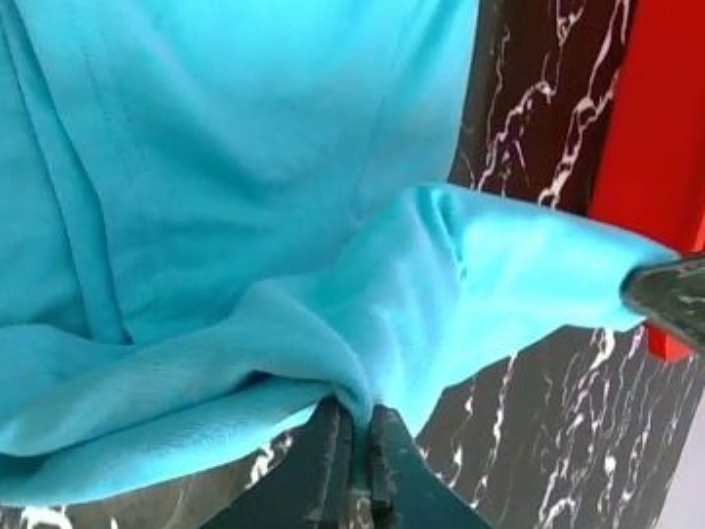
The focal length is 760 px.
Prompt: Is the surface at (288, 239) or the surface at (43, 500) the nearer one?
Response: the surface at (43, 500)

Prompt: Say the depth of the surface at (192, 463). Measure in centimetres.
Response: ~17.7 cm

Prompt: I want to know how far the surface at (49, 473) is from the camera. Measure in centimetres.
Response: ~19.1 cm

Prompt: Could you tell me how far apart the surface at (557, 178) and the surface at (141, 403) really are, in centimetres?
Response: ~31.9 cm

